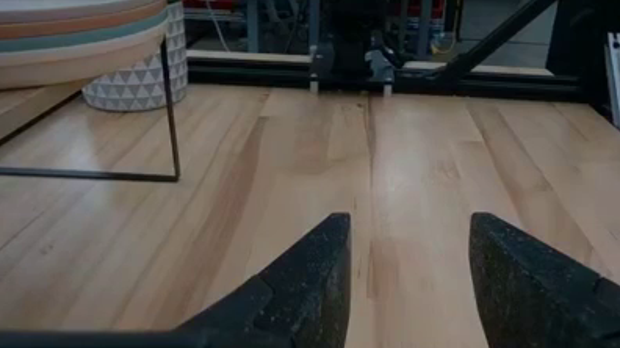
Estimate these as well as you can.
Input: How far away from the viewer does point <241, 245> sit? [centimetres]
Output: Somewhere near 41.0 centimetres.
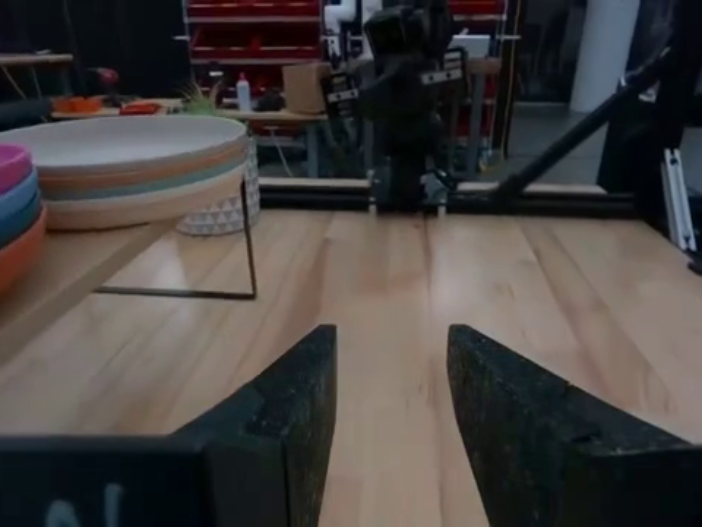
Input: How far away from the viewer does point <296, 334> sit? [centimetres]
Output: Somewhere near 44.6 centimetres.
